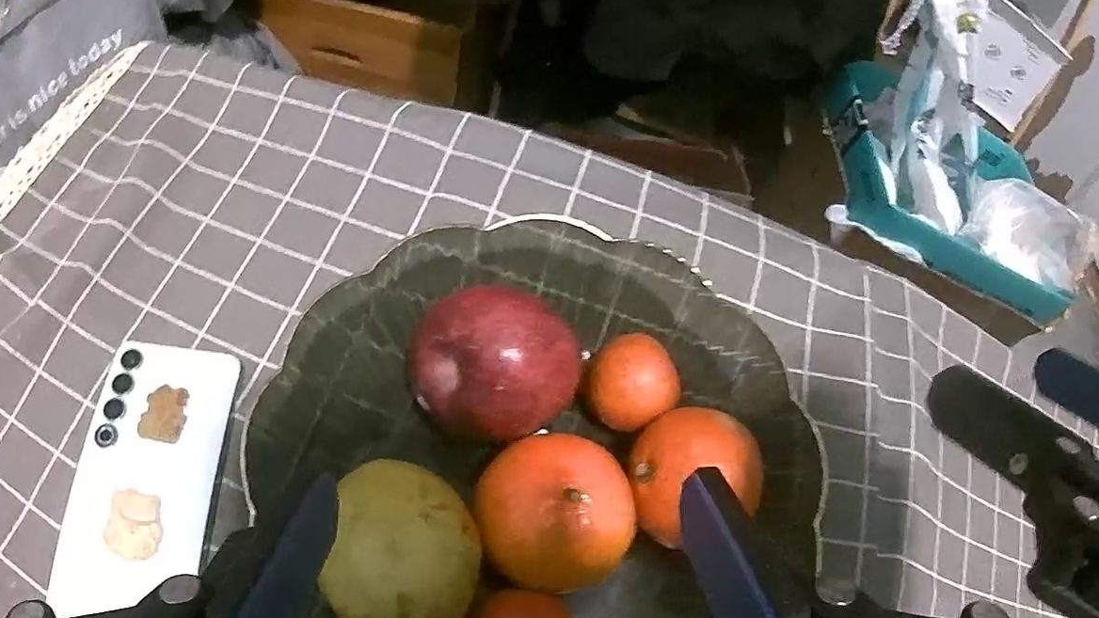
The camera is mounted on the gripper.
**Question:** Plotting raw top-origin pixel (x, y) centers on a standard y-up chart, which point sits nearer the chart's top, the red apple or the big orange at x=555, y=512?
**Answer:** The big orange

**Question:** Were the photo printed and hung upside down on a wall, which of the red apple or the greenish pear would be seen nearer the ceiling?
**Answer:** The greenish pear

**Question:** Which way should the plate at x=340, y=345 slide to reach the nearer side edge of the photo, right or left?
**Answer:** Left

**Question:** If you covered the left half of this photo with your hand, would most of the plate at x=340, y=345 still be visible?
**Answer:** No

